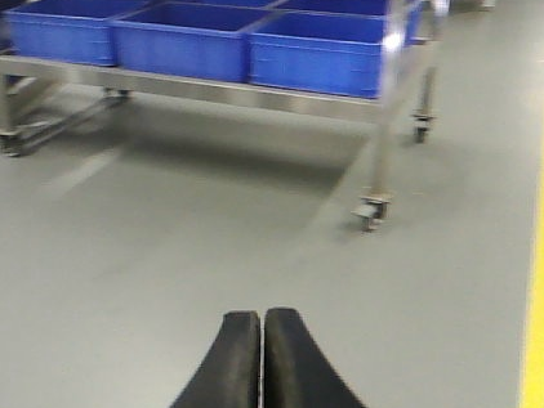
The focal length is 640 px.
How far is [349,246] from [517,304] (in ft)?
1.564

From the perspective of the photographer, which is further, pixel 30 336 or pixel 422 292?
pixel 422 292

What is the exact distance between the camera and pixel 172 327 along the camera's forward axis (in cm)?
155.6

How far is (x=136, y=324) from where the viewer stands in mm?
1565

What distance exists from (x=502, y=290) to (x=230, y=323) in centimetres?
170.4

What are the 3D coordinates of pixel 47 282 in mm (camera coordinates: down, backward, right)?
(214, -1724, -610)

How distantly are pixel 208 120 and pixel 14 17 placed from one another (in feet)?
2.859

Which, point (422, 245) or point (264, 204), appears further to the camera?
point (264, 204)

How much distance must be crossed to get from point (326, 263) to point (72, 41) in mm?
1202

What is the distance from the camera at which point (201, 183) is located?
7.369ft

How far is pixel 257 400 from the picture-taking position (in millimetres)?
97

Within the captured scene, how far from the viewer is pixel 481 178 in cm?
225.3

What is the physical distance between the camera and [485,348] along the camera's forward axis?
1.493m

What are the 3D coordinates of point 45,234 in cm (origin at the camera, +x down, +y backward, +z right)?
(9.5, -194.8, -69.4)

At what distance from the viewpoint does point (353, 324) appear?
1564 mm

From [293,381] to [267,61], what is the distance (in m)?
1.934

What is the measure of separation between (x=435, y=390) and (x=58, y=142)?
1831 mm

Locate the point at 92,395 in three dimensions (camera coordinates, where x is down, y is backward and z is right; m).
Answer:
(0.409, -1.359, -0.383)

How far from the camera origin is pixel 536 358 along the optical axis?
1.464 meters

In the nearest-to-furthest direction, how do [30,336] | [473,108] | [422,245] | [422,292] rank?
1. [30,336]
2. [422,292]
3. [422,245]
4. [473,108]

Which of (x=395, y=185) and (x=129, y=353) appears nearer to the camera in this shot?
(x=129, y=353)

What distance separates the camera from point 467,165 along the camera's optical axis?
2.347 m

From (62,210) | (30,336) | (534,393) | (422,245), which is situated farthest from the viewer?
(62,210)
